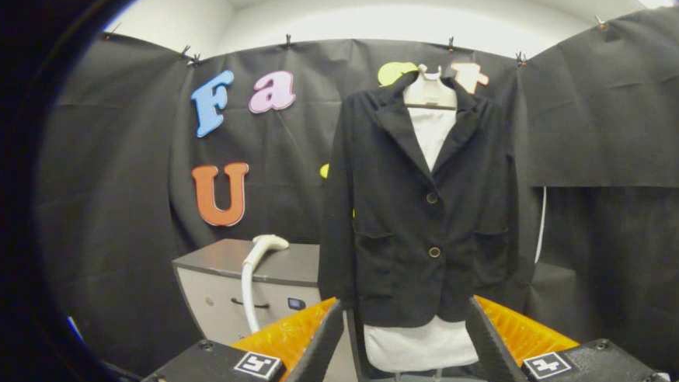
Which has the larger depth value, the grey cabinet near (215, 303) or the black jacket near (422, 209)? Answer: the grey cabinet
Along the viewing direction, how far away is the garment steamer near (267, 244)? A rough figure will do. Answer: 70cm
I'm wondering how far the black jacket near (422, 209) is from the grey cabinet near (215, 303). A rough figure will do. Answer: 61cm
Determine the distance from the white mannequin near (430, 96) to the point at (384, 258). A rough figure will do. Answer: 44cm
